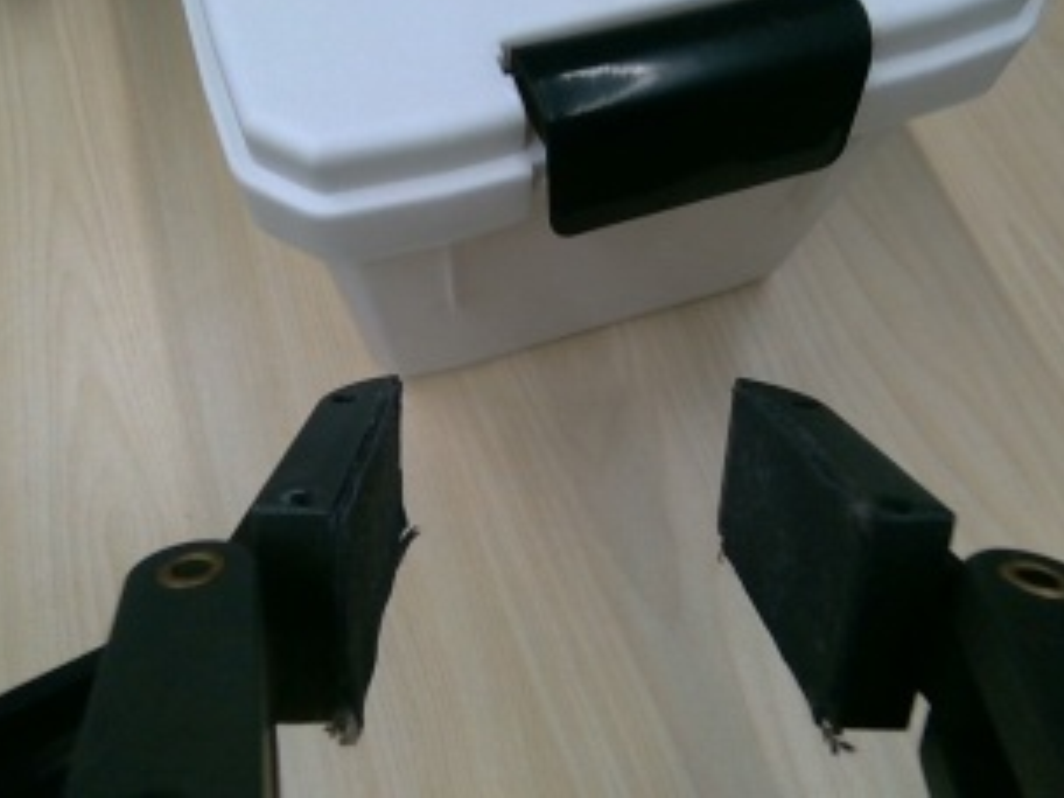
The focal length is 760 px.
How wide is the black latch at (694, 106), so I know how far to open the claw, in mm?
36 mm
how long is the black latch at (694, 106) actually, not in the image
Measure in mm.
66 mm
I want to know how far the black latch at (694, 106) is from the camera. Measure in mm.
142 mm
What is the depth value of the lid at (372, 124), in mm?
137 mm
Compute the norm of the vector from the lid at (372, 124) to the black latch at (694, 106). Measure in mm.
60 mm
